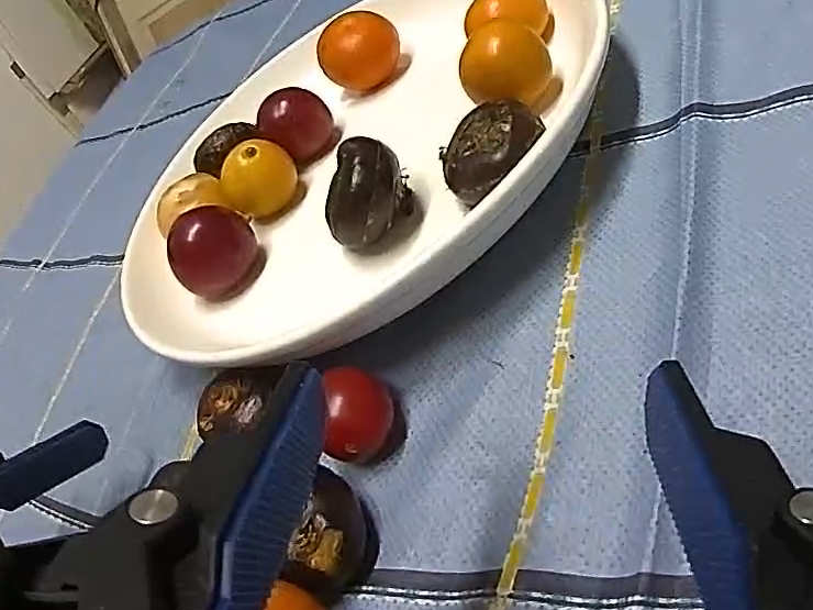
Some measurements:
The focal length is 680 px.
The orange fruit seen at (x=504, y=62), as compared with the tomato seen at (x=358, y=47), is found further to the right in the image.
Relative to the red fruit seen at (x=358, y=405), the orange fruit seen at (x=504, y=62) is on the right in the image.
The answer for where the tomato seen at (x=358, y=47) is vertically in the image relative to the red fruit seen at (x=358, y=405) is up.
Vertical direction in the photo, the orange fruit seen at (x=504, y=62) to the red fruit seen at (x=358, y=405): down.
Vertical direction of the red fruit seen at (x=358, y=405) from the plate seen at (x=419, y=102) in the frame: down
